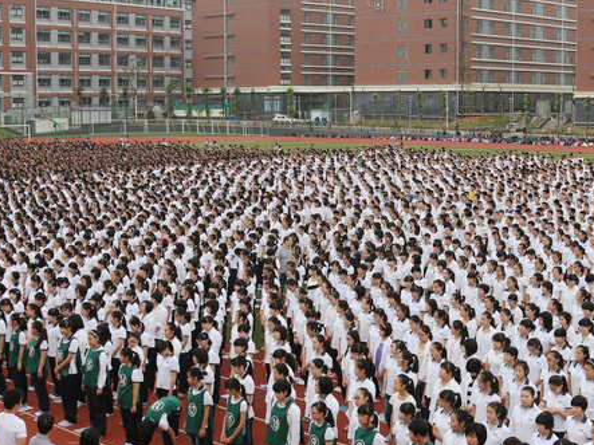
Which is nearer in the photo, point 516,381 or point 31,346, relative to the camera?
point 516,381

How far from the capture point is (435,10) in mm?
75915

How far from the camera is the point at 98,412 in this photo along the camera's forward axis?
12.6 meters

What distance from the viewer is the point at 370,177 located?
3095cm

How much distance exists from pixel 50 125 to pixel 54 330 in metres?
59.5

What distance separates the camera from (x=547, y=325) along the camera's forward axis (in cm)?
1208

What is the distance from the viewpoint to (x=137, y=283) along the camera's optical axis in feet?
51.9

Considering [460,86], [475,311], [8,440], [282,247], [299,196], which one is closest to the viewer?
[8,440]

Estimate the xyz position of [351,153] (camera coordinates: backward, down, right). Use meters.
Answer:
(-38.48, -2.82, 2.26)

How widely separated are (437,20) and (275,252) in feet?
197

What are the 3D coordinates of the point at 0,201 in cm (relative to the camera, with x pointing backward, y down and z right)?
(-2595, -56, -782)

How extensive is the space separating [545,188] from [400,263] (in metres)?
10.3

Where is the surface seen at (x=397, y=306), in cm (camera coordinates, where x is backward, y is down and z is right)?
(-1344, 120, 144)

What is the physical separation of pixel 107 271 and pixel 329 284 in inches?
170

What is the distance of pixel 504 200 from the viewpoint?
24839mm

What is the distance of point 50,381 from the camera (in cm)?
1533

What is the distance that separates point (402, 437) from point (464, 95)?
68.6 metres

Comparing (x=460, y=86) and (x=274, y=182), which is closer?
(x=274, y=182)

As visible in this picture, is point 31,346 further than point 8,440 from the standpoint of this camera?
Yes

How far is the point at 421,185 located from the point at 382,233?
735 cm

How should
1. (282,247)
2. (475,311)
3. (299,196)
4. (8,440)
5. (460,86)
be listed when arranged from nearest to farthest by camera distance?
(8,440) → (475,311) → (282,247) → (299,196) → (460,86)

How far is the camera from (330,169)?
3060cm

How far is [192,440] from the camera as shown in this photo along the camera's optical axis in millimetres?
11085
